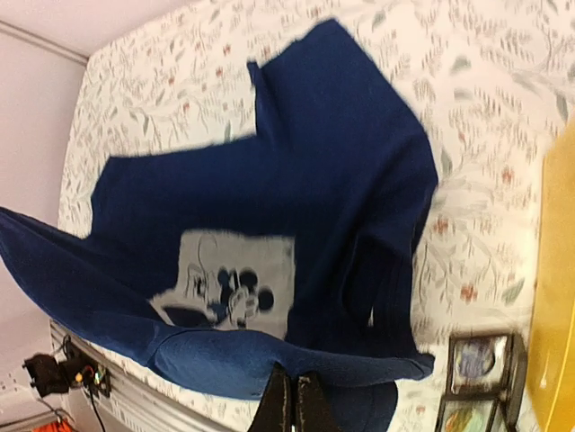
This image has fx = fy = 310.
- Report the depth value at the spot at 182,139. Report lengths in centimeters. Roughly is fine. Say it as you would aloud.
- Forty-four centimetres.
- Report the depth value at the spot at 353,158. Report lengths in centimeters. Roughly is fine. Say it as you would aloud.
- Thirty-two centimetres.
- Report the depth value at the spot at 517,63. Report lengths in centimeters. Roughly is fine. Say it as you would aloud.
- Twenty-five centimetres.
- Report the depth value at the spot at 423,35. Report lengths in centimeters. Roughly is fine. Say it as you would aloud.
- Thirty centimetres.
